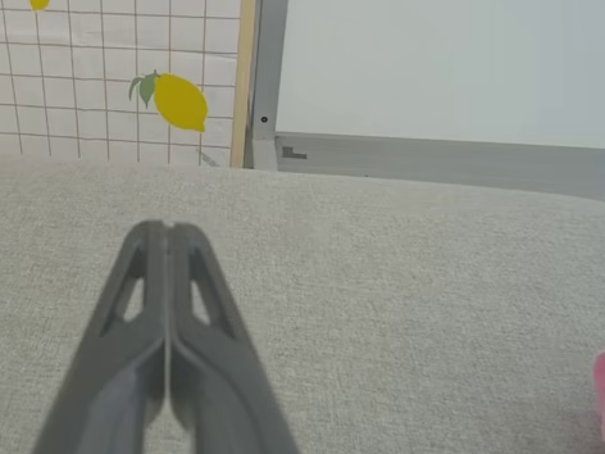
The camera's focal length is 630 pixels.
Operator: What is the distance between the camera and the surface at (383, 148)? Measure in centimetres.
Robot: 116.7 centimetres.
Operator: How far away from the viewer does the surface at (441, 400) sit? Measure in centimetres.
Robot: 29.4 centimetres.
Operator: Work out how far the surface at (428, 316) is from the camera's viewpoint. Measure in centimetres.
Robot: 34.0 centimetres.
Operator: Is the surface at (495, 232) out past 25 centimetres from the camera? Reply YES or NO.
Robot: YES.
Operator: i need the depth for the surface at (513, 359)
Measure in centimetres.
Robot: 32.5 centimetres.
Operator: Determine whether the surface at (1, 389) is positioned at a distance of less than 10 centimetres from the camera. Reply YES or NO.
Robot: NO.
